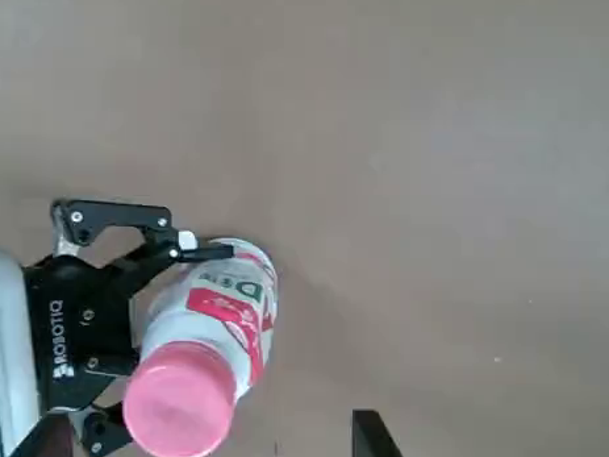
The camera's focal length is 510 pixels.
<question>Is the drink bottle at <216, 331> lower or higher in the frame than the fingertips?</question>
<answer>higher</answer>
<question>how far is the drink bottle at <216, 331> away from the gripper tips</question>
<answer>around 55 mm</answer>
